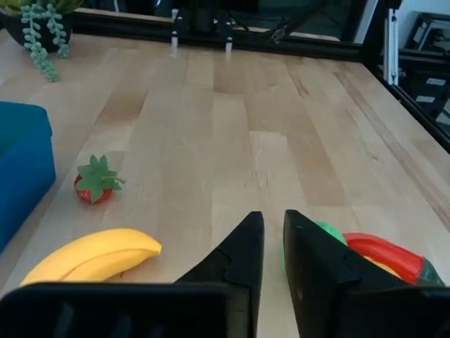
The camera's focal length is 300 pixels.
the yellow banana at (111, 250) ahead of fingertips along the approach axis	7.0 centimetres
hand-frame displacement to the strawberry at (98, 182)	left: 13.5 centimetres; down: 4.0 centimetres; forward: 13.9 centimetres
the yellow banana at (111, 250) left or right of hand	left
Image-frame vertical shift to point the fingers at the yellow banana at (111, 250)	down
